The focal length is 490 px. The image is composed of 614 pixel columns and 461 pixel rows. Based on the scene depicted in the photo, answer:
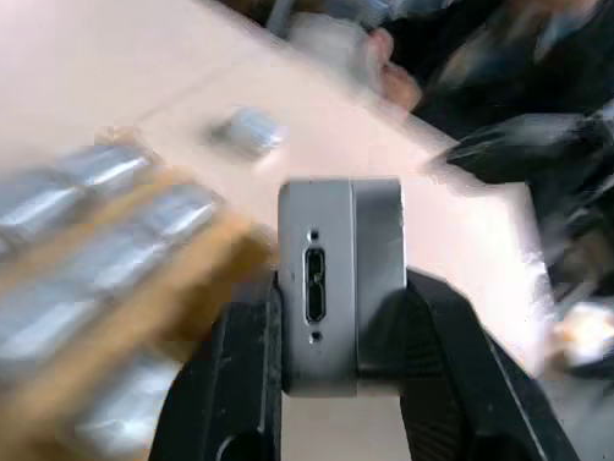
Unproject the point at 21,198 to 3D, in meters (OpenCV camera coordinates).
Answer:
(-0.122, -0.014, 0.200)

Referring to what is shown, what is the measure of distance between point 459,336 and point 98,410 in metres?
0.13

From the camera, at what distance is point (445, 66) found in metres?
1.02

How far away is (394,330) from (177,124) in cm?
33.2

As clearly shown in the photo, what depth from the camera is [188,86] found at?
1.419 ft

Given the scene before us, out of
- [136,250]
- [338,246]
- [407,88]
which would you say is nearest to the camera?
[338,246]

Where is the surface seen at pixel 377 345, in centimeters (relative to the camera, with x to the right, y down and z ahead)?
(1.2, 2.0, 8.4)

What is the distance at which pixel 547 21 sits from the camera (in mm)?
920

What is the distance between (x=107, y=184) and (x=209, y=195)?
2.09 inches

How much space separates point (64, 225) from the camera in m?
0.21

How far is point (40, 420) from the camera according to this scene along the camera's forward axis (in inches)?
5.87

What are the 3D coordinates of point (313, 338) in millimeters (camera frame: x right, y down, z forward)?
(1, 19, 86)

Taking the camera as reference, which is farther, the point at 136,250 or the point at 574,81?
the point at 574,81

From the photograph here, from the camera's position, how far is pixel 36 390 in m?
0.15

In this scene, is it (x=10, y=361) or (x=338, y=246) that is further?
(x=10, y=361)

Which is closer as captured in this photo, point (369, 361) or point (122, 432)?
point (369, 361)

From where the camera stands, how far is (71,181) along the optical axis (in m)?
0.22

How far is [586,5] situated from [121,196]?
969 millimetres

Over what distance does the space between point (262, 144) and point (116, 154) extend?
0.540 ft

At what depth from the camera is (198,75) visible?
0.46 meters

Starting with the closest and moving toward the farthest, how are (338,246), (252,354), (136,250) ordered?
(252,354)
(338,246)
(136,250)

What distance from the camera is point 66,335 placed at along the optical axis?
0.17 meters

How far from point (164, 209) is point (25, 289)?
78 millimetres
